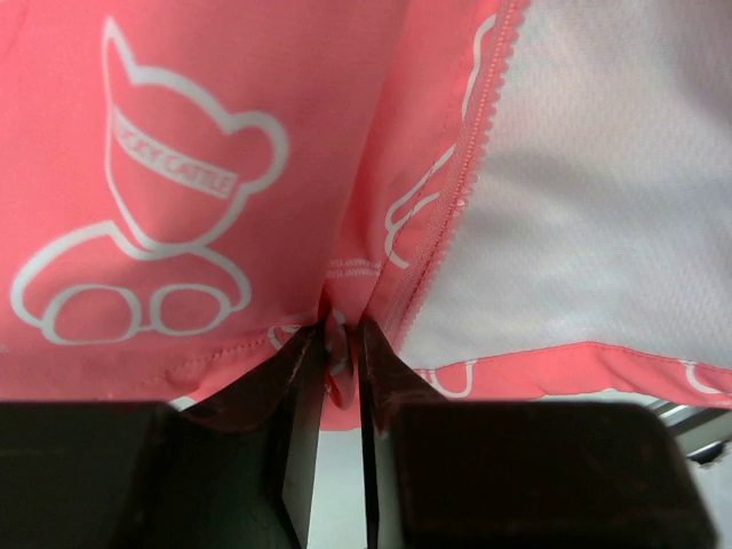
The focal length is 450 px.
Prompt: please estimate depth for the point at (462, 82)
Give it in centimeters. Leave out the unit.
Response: 10.9

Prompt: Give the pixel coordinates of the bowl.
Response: No bowl in this image

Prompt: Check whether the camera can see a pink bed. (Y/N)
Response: N

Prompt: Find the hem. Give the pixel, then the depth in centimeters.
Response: (212, 361), 15.5 centimeters

